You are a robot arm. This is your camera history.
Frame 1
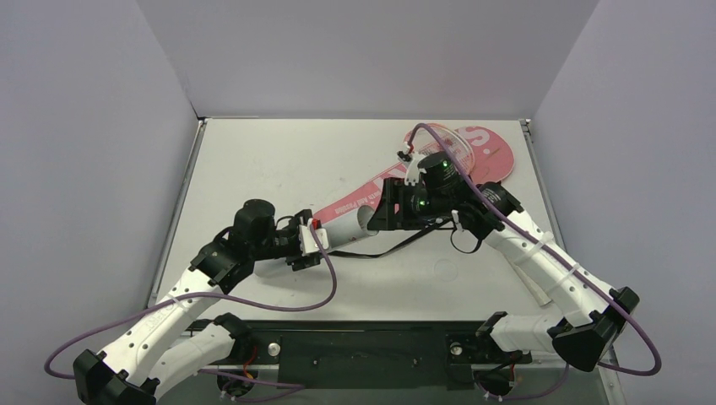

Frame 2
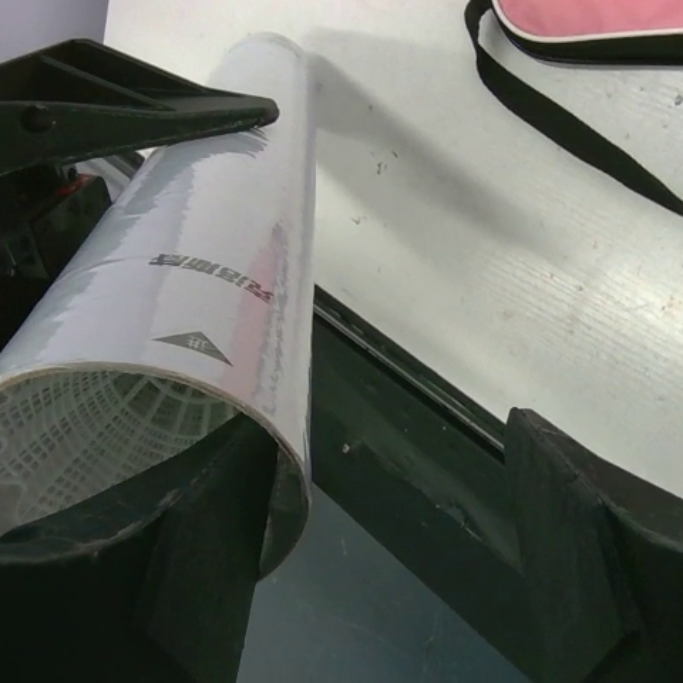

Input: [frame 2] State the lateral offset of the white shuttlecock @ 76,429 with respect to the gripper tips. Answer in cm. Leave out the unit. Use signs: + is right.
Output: -7.0
